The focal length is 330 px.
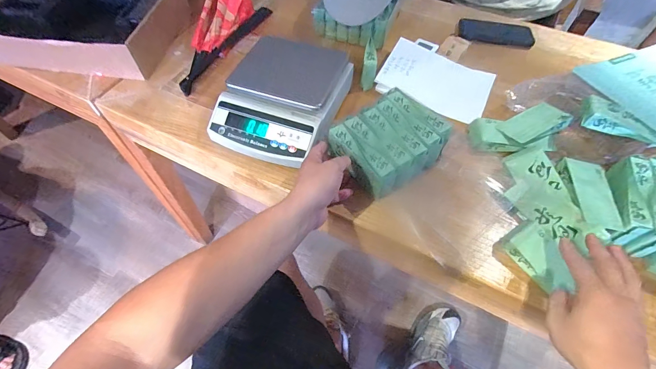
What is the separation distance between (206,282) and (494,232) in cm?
41.4

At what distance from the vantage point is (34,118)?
4.953ft

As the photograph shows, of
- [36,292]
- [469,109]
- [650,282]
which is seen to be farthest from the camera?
[36,292]

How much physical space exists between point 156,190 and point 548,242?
91.1cm

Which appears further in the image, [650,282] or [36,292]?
[36,292]

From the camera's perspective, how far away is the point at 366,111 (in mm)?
565

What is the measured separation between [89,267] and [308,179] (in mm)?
1190

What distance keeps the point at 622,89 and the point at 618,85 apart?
0.010m

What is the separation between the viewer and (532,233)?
47.7 centimetres

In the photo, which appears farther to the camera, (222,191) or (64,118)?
(64,118)

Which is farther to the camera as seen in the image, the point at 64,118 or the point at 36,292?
the point at 64,118

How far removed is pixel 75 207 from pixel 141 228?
28.0 centimetres

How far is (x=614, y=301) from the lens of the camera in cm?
34.0

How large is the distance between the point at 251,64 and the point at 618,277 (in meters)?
0.611

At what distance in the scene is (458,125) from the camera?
0.626m

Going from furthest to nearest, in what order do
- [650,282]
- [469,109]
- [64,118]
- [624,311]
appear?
1. [64,118]
2. [469,109]
3. [650,282]
4. [624,311]

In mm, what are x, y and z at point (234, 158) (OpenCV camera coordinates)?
(-166, -45, 579)

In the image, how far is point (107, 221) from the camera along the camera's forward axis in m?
1.262

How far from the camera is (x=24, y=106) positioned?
1517 mm

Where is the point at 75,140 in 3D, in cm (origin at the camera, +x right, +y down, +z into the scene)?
(-123.7, -21.6, 158.7)

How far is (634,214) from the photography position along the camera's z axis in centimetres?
47.4

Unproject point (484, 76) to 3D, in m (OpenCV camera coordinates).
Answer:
(0.320, -0.222, 0.696)

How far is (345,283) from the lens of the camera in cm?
117.5
